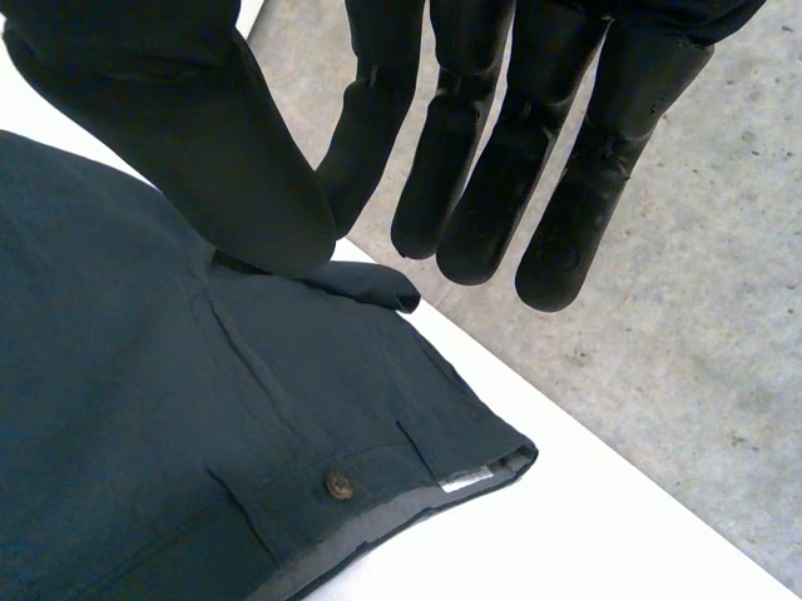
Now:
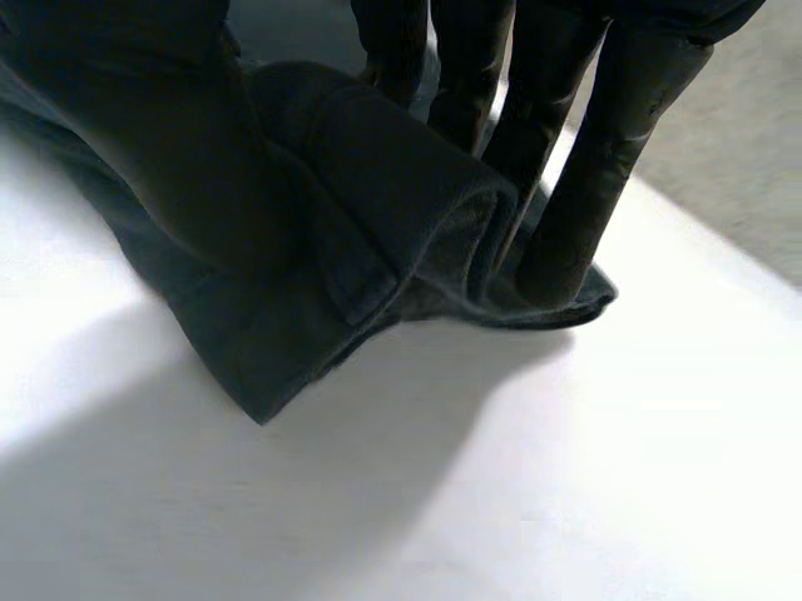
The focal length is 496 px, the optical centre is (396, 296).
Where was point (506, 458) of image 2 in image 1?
out of view
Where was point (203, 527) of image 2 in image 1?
out of view
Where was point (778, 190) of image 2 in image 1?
[707, 459]
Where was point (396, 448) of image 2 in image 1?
out of view
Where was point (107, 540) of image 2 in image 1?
out of view
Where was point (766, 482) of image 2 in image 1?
out of view
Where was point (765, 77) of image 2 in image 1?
[683, 370]
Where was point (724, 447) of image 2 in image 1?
out of view
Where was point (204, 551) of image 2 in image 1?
out of view
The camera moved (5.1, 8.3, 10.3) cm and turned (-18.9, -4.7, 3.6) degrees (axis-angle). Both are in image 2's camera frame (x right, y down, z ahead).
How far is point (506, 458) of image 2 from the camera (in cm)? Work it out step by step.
Match in image 1: out of view, so can't triangulate
Estimated depth ≈ 28.2 cm
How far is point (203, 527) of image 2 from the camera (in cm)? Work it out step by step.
Match in image 1: out of view, so can't triangulate
Estimated depth ≈ 21.0 cm
